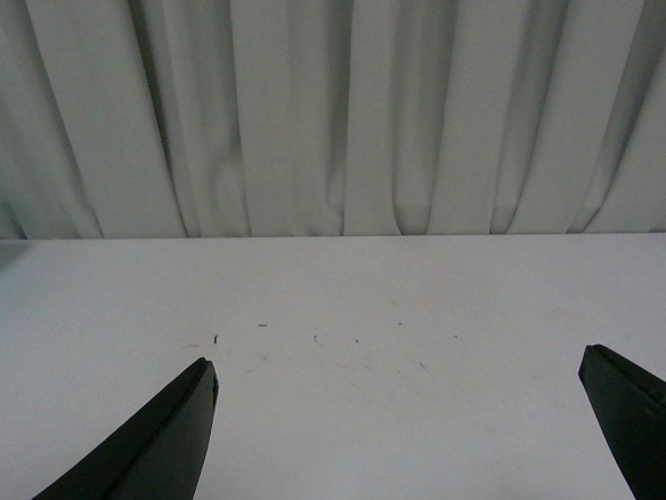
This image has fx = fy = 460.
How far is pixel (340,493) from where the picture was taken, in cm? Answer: 34.4 centimeters
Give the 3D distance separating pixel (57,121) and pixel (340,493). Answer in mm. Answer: 542 millimeters
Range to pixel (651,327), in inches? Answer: 20.3 inches
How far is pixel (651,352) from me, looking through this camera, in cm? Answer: 47.5 centimeters
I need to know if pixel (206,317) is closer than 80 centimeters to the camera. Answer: yes
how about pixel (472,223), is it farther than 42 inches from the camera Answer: no
